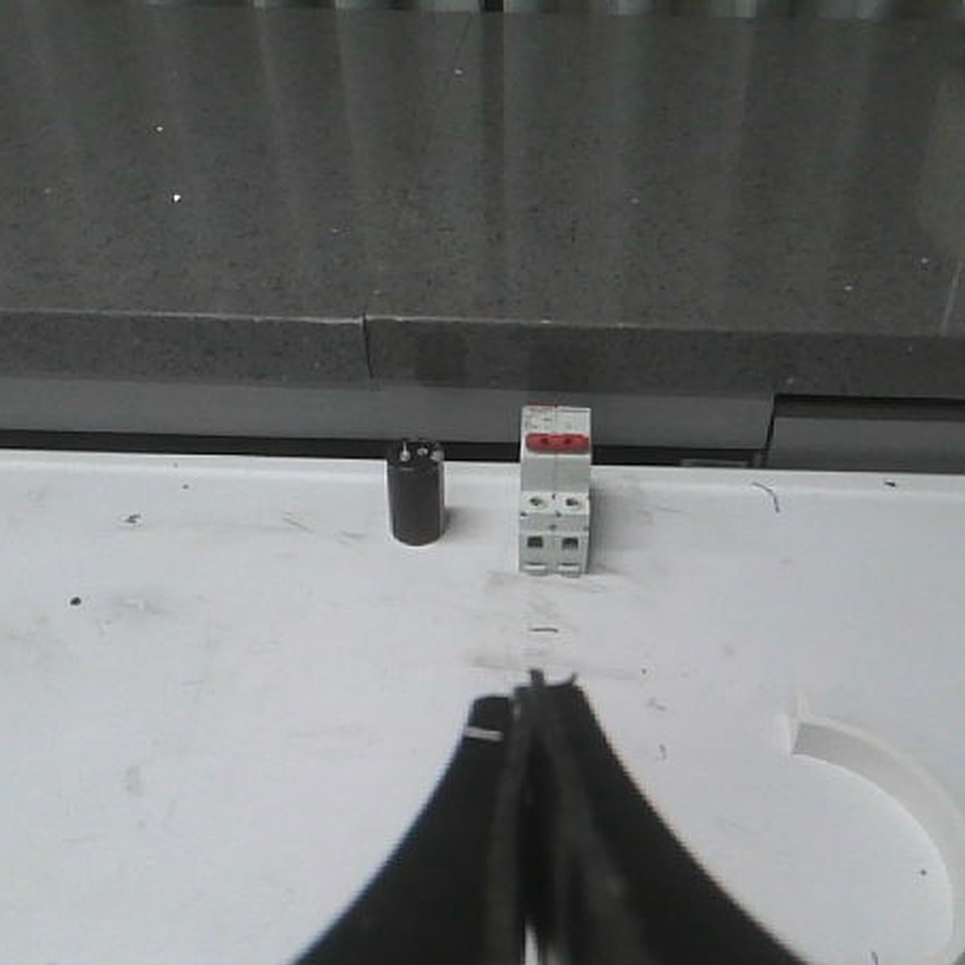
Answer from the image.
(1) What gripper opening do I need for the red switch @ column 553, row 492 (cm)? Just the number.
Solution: 3.5
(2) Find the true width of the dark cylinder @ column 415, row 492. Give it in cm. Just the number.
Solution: 2.9
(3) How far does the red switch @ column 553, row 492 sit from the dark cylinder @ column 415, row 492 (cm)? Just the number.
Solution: 7.3
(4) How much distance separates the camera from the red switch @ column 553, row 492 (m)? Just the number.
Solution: 0.524
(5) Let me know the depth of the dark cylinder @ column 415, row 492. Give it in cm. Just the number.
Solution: 54.0
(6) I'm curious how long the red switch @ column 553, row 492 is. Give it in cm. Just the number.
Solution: 8.5
